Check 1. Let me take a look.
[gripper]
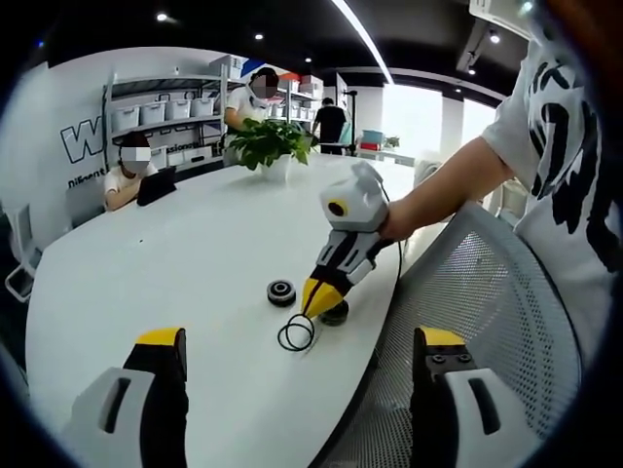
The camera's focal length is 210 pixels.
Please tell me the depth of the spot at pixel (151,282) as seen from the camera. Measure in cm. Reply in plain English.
The camera is 30.6 cm from the spot at pixel (151,282).
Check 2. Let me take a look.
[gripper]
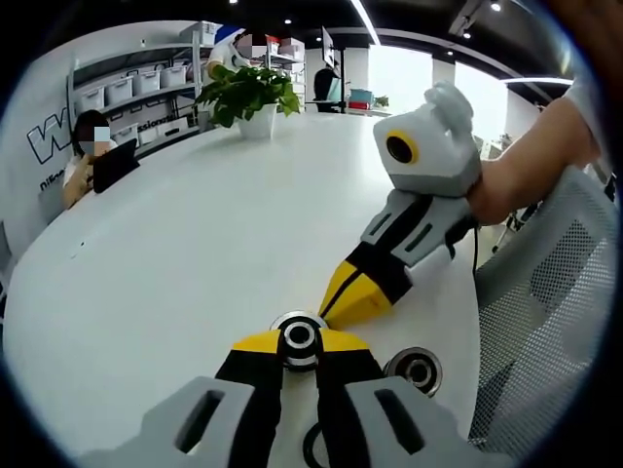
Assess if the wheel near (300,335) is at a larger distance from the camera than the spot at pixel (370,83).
no
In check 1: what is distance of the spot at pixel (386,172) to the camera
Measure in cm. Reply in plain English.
That's 123.3 cm.
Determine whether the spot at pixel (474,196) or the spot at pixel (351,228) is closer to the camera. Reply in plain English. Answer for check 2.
The spot at pixel (474,196) is nearer the lens.
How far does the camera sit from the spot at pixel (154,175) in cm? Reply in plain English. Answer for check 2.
It's 45.2 cm away.
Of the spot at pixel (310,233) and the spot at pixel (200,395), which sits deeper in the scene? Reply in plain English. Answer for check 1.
The spot at pixel (310,233).
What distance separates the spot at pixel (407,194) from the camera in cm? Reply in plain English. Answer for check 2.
The spot at pixel (407,194) sits about 16.2 cm away.
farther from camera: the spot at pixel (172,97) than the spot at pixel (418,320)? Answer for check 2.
yes
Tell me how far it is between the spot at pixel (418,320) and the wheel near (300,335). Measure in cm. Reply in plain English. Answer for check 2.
approx 10.2 cm
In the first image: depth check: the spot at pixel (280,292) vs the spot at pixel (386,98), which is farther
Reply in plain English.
The more distant is the spot at pixel (386,98).
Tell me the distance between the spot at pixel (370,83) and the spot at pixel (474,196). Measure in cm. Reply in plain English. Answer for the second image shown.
About 551.6 cm apart.
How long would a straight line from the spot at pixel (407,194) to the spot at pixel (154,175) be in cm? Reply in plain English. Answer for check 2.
I get 62.0 cm.
